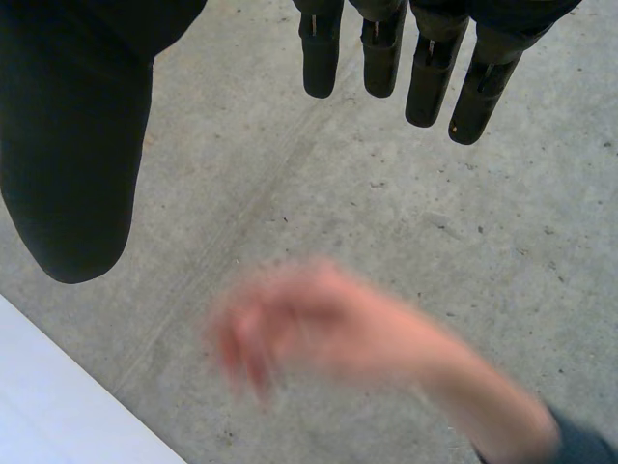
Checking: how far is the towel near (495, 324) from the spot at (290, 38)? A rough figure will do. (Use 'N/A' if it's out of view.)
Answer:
N/A
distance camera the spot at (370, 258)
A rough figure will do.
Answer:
26 inches
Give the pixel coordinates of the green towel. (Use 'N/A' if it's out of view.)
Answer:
N/A
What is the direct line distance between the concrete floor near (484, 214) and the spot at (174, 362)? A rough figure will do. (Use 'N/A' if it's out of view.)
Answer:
23 inches
